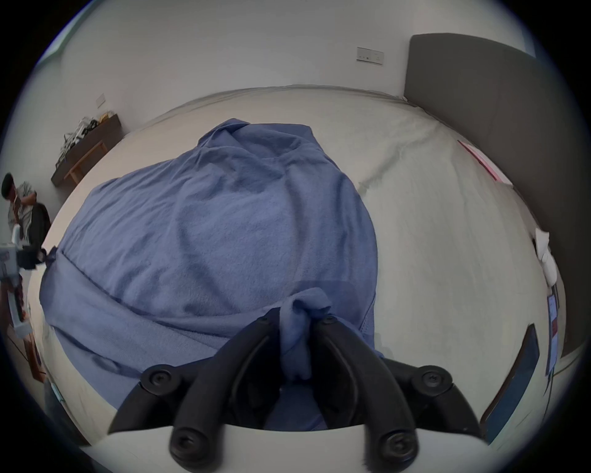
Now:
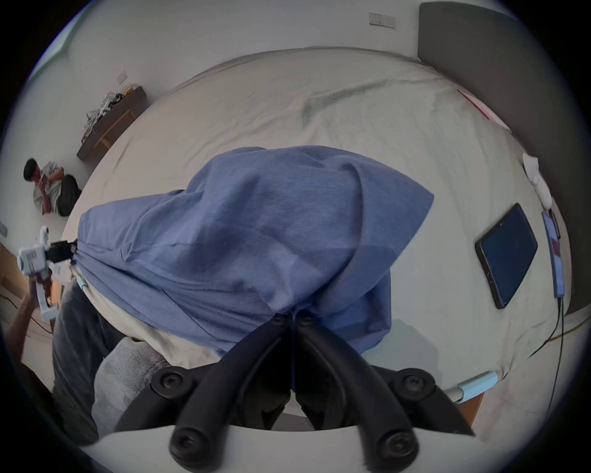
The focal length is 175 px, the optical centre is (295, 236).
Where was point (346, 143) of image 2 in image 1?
hidden
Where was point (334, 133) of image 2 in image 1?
hidden
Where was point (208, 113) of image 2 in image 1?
[146, 201]
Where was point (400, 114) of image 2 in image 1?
[436, 236]
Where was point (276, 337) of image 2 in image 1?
on the gripper
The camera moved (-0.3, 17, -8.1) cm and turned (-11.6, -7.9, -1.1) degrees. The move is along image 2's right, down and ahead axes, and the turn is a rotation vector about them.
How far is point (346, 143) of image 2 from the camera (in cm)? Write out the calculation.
Same point in image 1: hidden, so can't triangulate
Depth ≈ 17.6 cm
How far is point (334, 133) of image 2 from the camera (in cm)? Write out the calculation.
Same point in image 1: hidden, so can't triangulate
Depth ≈ 18.6 cm
